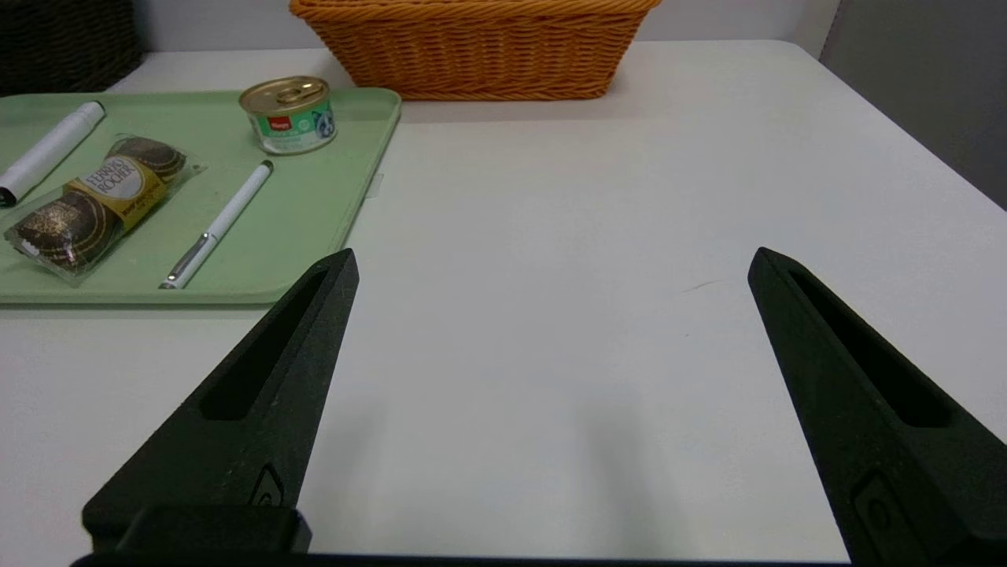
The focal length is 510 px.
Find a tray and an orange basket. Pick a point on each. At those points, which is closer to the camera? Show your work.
Tray: pixel (315, 213), depth ~ 31.8 cm
Orange basket: pixel (481, 48), depth ~ 40.4 cm
Comparison: 31.8 < 40.4
Closer to the camera: tray
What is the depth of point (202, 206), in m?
0.327
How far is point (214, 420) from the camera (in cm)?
7.0
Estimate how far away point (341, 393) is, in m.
0.222
